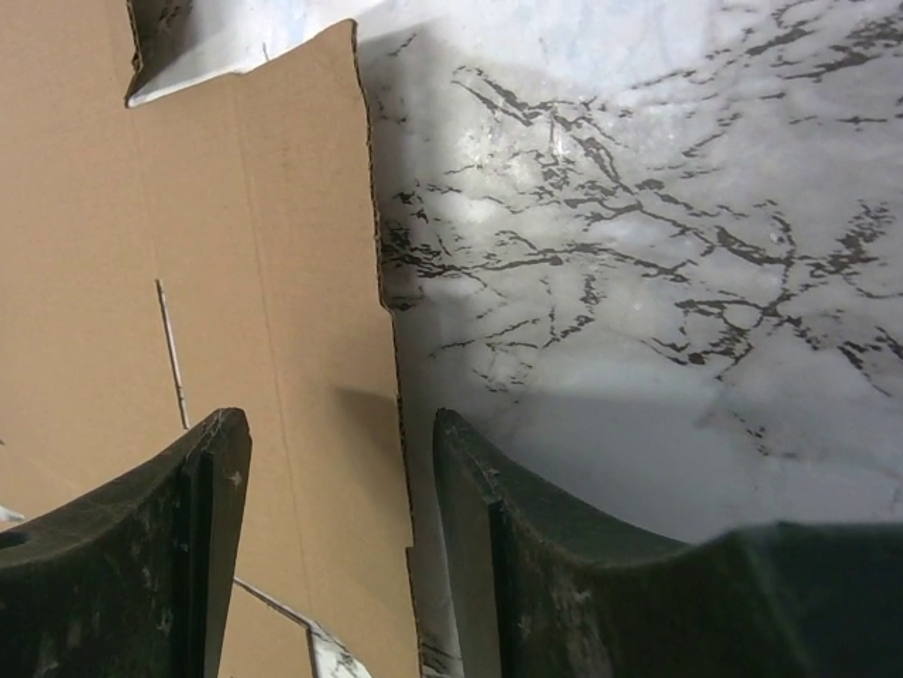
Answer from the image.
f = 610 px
For the next grasp on the thin bright slit at [179, 394], shift left or shift right? Use a full sentence.
Answer: The thin bright slit at [179, 394] is positioned to the gripper's left.
Is the cardboard at [89, 201] left or right of the gripper, and by how much, in centimeters? Use a full sentence.
Answer: The TCP must translate sideways to align with the cardboard at [89, 201], by 10.4 cm to the left.
Along the line the hand is pointing, how far ahead of the fingertips does the cardboard at [89, 201] lie, in centimeters? Use a full sentence.
Answer: Looking down the gripper's axis, the fingertips are behind the cardboard at [89, 201] by 12.0 cm.
